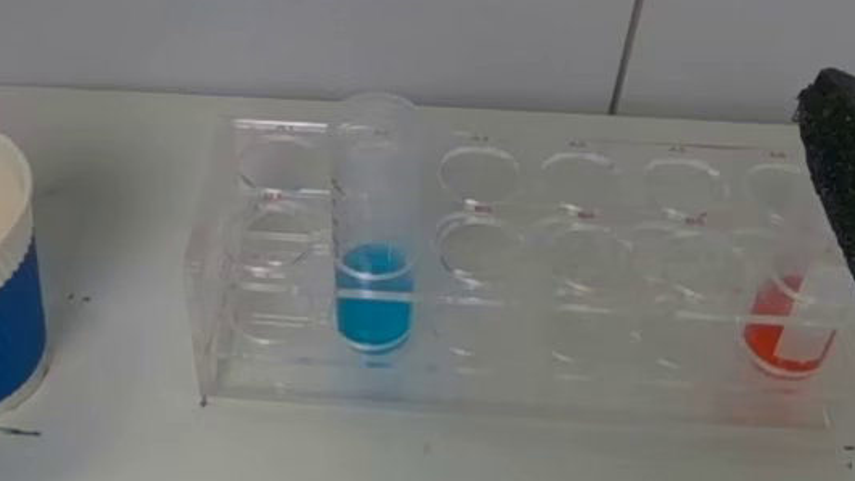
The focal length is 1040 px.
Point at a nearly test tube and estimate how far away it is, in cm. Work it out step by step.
Pixel: (366, 163)
Edge pixels: (334, 223), (417, 223)
Size in pixels = 417 - 334 = 83 px
Physical size ~ 2.8 cm
Distance = focal length * physical size / size in pixels = 1040 * 2.8 / 83 = 35.1 cm
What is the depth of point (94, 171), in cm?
50.6
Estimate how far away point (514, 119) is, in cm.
51.9
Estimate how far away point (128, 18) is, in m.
0.51
